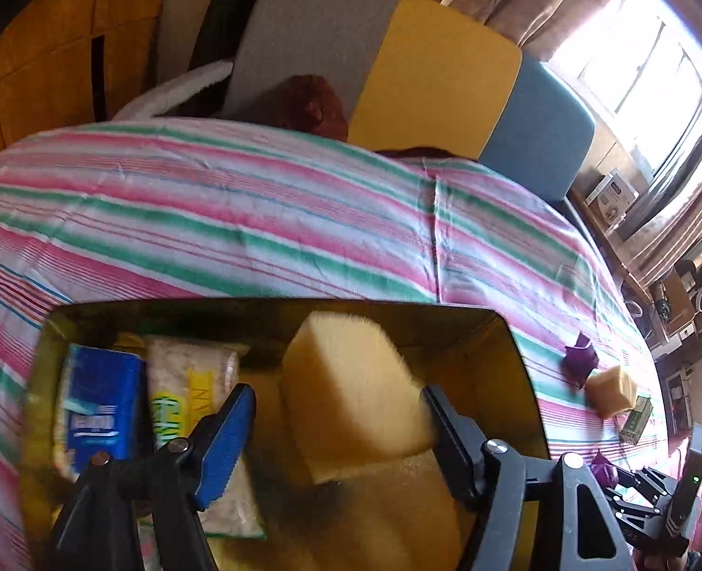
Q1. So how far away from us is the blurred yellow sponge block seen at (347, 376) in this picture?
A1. 10.5 centimetres.

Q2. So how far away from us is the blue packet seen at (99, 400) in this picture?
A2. 8.8 centimetres.

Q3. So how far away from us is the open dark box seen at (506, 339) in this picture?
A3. 16.5 centimetres.

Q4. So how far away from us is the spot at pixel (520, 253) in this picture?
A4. 33.9 centimetres.

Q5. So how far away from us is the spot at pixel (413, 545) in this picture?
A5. 11.7 centimetres.

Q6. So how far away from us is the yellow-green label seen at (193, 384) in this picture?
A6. 10.9 centimetres.

